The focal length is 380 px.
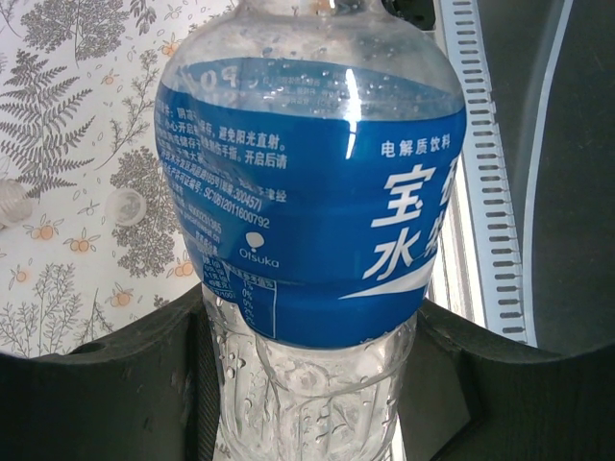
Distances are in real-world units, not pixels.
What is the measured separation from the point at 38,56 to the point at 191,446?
0.43 meters

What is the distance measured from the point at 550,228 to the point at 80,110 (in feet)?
1.47

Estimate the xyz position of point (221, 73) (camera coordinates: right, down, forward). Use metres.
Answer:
(-0.013, -0.026, 0.061)

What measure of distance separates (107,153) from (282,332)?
340 millimetres

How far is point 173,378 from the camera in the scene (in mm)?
84

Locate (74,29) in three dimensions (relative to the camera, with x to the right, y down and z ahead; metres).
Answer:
(-0.232, -0.204, 0.376)

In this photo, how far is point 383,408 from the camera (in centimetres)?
10.0

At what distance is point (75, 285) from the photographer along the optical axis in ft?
1.06

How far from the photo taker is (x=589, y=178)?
341 mm

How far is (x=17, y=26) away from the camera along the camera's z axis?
37.7 centimetres

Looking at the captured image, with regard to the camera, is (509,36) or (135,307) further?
(509,36)

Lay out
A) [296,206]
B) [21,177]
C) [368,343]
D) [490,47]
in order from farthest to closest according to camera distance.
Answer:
1. [490,47]
2. [21,177]
3. [368,343]
4. [296,206]

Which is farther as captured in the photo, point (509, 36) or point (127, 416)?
point (509, 36)

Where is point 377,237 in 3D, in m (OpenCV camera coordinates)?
(0.012, 0.001, 0.062)

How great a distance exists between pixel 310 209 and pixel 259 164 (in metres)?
0.01

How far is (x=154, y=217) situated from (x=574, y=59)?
0.43 meters

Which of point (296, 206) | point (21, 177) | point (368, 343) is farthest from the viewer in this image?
point (21, 177)

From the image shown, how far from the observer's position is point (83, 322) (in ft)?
1.04

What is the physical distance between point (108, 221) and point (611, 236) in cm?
44.8

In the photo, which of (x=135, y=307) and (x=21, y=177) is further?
(x=21, y=177)

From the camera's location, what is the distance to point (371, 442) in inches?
4.09

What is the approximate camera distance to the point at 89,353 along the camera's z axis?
6.8 centimetres

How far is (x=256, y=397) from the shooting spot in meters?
0.10
